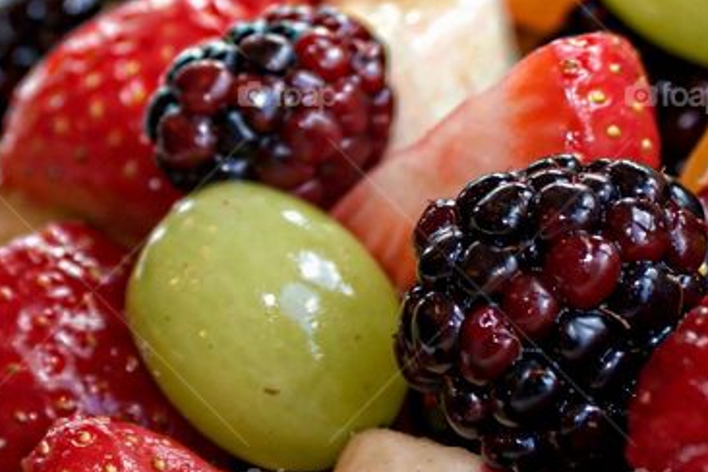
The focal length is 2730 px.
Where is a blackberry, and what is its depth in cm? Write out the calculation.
Position in the image: (552, 310)
Edges: (482, 453), (625, 163)
Size in pixels = √((625 - 482)² + (453 - 163)²) = 323 px
Real size ≈ 2.2 cm
Distance from the camera = focal length × real size / size in pixels = 2730 × 2.2 / 323 = 18.6 cm
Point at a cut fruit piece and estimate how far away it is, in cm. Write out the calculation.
Position in the image: (507, 136)
Edges: (345, 225), (639, 66)
Size in pixels = √((639 - 345)² + (225 - 66)²) = 334 px
Real size ≈ 2.5 cm
Distance from the camera = focal length × real size / size in pixels = 2730 × 2.5 / 334 = 20.4 cm
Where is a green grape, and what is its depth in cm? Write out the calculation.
Position in the image: (267, 325)
Edges: (175, 209), (353, 434)
Size in pixels = √((353 - 175)² + (434 - 209)²) = 287 px
Real size ≈ 2.1 cm
Distance from the camera = focal length × real size / size in pixels = 2730 × 2.1 / 287 = 20.0 cm
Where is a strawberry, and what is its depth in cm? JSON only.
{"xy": [14, 351], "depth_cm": 20.9}
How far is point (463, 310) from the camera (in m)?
0.182
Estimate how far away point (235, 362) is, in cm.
20.0
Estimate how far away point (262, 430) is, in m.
0.200
